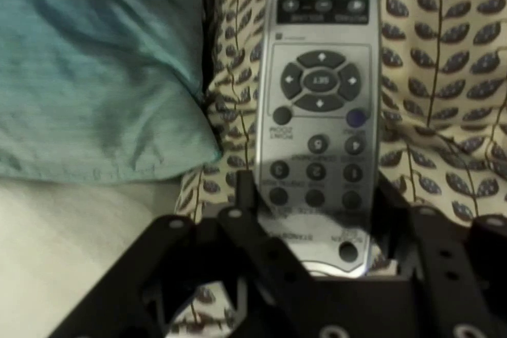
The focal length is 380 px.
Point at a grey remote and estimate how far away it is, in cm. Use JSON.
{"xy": [319, 72], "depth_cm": 15.0}
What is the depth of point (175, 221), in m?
0.117
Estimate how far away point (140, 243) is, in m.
0.108
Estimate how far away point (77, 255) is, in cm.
30.7
